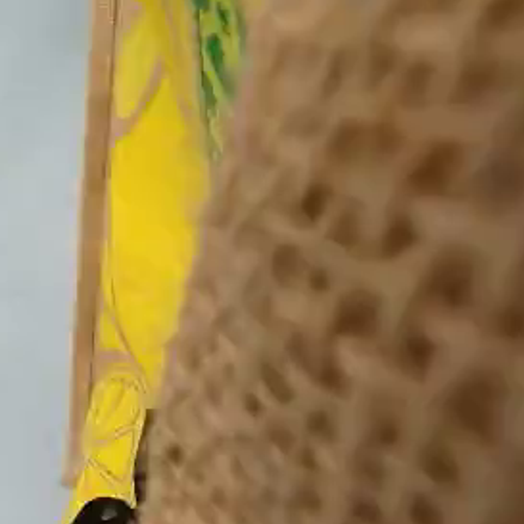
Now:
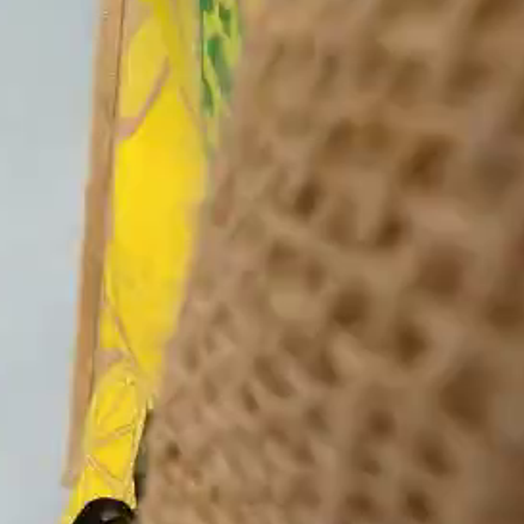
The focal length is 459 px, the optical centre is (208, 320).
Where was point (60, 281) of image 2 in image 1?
[2, 326]
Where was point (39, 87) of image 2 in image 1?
out of view
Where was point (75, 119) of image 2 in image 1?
[17, 152]
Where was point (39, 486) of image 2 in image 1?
out of view
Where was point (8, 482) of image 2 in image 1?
out of view
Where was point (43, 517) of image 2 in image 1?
out of view
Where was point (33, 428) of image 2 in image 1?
out of view
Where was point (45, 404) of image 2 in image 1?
out of view
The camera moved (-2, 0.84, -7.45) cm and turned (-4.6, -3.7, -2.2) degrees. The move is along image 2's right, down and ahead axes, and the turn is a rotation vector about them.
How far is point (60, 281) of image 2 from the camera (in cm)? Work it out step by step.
In image 1: (2, 326)
Lens distortion: small
Corrected for the turn = (2, 326) rotated by (4.6, 3.7, 2.2) degrees = (37, 282)
Disparity in x = 37 - 60 = -23 px
Pixels from centre = 37 - 208 = -171 px
Depth = (focal length × move right - pixels from centre × move ahead) / disparity = (459 × (-2) - (-171) × (-7.45)) / (-23) = (-918 - 1273.95) / (-23) = -2191.95 / (-23) = 95.3 cm
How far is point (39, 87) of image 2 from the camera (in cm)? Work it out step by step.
In image 1: out of view, so can't triangulate
Depth ≈ 92.8 cm
